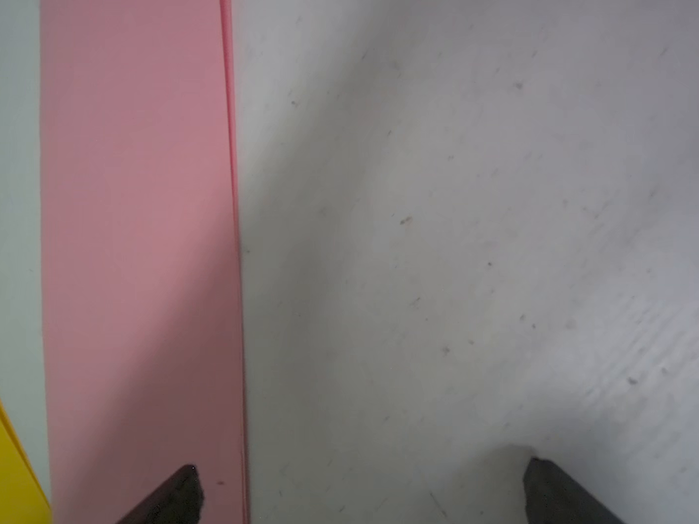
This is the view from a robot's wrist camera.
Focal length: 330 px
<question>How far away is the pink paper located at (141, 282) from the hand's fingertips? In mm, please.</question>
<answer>116 millimetres</answer>
